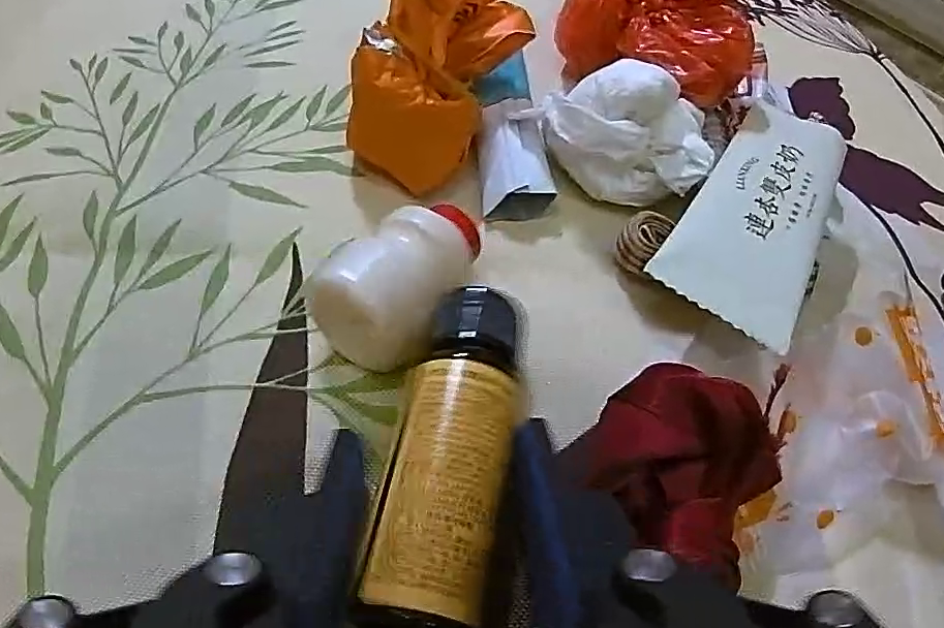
<question>For the dark red cloth located at (686, 447) to come early in a sideways sweep across the picture, which side should the sweep start on, right or left?</question>
<answer>right</answer>
<question>If the dark red cloth located at (686, 447) were slid sideways to the farther side edge of the photo, which edge would it reach, left or right?</question>
<answer>left</answer>
